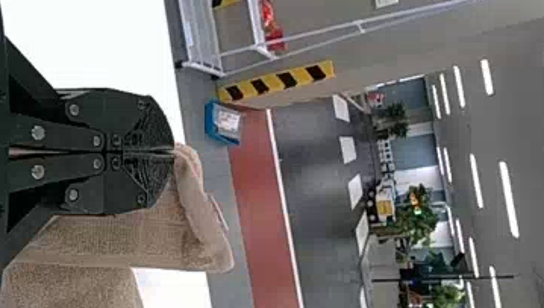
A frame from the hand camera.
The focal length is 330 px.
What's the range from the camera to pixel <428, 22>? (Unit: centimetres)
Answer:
174.2 cm
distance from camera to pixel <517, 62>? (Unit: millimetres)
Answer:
4082 mm
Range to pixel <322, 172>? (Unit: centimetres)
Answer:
471.3 cm
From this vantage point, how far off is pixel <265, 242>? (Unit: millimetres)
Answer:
2575 mm
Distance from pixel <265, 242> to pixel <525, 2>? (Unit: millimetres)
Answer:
2191 mm
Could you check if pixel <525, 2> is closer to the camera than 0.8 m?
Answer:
no
